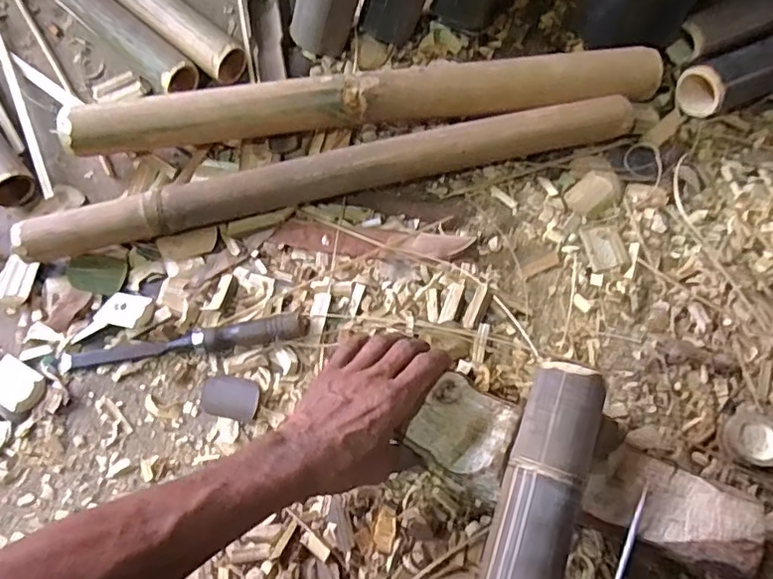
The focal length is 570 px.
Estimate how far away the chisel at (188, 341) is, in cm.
57.2
